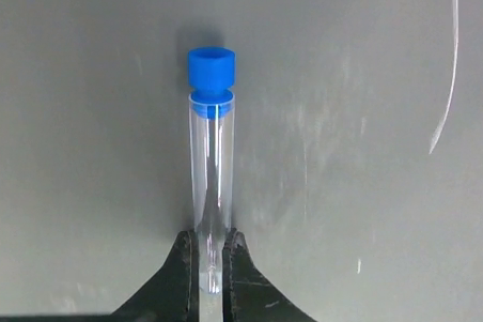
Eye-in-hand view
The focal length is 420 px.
Width-wise, the tube comes in at 1.3 cm.
Along its longest axis, the tube measures 6.3 cm.
